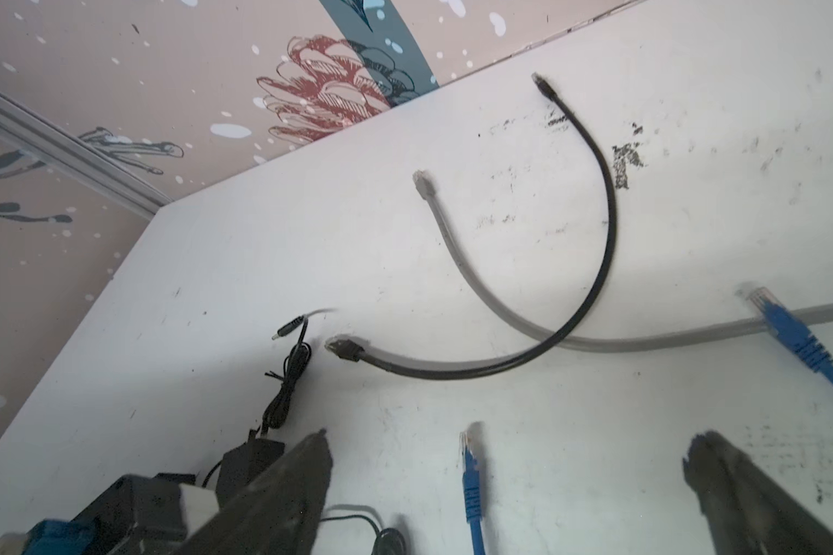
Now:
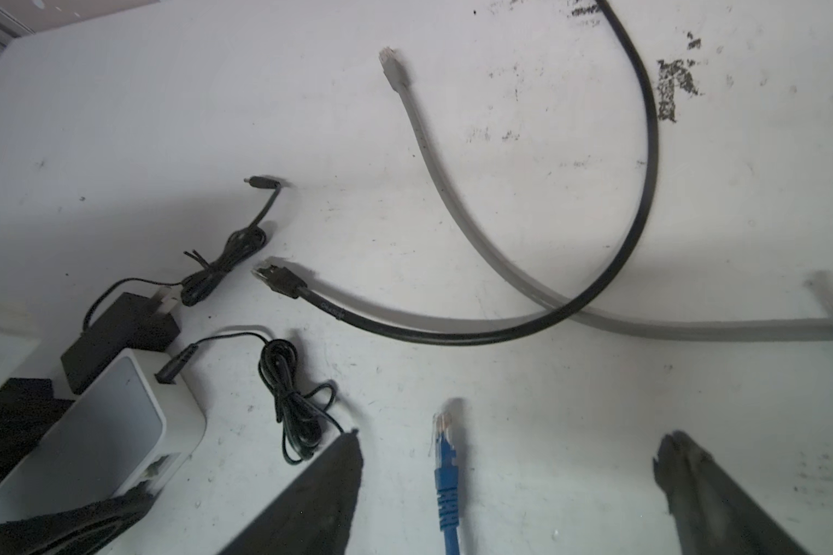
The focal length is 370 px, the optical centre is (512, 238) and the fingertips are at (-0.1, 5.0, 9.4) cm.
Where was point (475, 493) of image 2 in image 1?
[494, 496]
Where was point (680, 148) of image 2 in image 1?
[634, 206]
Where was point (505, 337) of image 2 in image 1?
[509, 365]
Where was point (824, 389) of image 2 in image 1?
[757, 372]
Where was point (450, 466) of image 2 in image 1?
[473, 471]
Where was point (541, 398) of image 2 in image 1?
[542, 412]
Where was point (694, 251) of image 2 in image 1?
[650, 280]
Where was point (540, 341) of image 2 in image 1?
[538, 368]
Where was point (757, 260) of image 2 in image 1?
[698, 280]
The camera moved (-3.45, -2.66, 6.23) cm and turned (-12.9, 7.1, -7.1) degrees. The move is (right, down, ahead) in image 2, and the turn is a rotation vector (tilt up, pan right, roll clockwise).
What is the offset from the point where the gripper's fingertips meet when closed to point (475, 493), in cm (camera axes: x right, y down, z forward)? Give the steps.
Same point in image 1: (494, 496)
Lens distortion: small
Corrected for the turn = (494, 496) rotated by (12.9, -7.1, 7.1) degrees = (428, 384)
Disparity in y = 384 - 493 = -109 px
Pixels from centre = 384 - 238 = 146 px
Depth = (focal length * move down - pixels from centre * move ahead) / disparity = (370 * (-2.66) - 146 * 6.23) / (-109) = (-984.2 - 909.58) / (-109) = -1893.78 / (-109) = 17.4 cm
Right of the camera ≈ -1.7 cm
Down from the camera ≈ 11.3 cm
From the fingertips = (right, down, depth) - fingertips = (-1.7, 11.3, 17.4) - (-0.1, 5.0, 9.4) = (-1.6, 6.3, 8.0) cm
Between the fingers? no
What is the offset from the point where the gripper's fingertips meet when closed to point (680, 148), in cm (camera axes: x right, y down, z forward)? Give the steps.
Same point in image 1: (634, 206)
Lens distortion: small
Corrected for the turn = (634, 206) rotated by (12.9, -7.1, 7.1) degrees = (597, 135)
Disparity in x = 597 - 680 = -83 px
Pixels from centre = 597 - 512 = 85 px
Depth = (focal length * move right - pixels from centre * move ahead) / disparity = (370 * (-3.45) - 85 * 6.23) / (-83) = (-1276.5 - 529.55) / (-83) = -1806.05 / (-83) = 21.8 cm
Right of the camera ≈ 9.9 cm
Down from the camera ≈ -5.0 cm
From the fingertips = (right, down, depth) - fingertips = (9.9, -5.0, 21.8) - (-0.1, 5.0, 9.4) = (10.0, -10.0, 12.4) cm
Between the fingers? no
